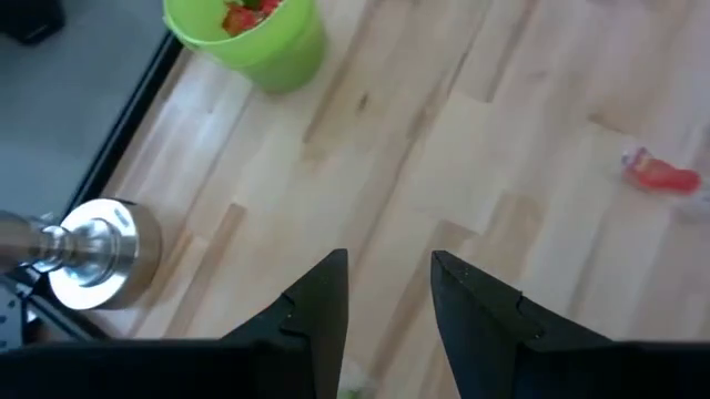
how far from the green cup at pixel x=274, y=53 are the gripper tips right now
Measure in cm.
29.7 cm

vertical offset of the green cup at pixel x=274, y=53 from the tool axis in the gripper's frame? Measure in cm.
7.3 cm up

